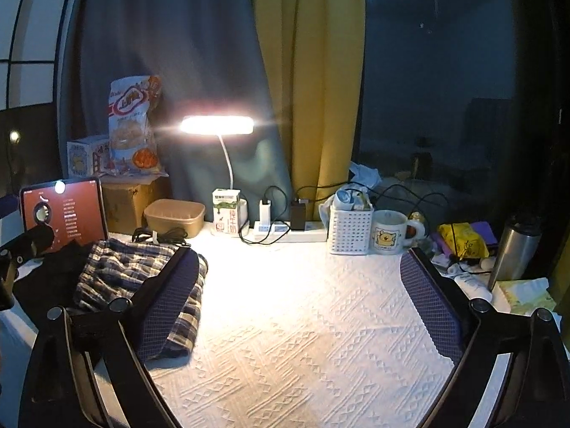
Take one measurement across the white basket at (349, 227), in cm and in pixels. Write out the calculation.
Actual span ~ 9.8 cm
Edges: (328, 227), (370, 232)
Apparent span = sqrt((370 - 328)**2 + (232 - 227)**2) = 42 px
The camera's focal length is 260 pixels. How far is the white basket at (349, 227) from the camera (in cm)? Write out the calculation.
Depth = focal length * actual span / apparent span = 260 * 9.8 / 42 = 60.7 cm
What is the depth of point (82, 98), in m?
0.59
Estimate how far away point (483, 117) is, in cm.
75.8
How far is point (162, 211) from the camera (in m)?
0.62
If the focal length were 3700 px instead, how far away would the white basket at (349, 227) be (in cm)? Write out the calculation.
Depth = focal length * actual span / apparent span = 3700 * 9.8 / 42 = 863.3 cm
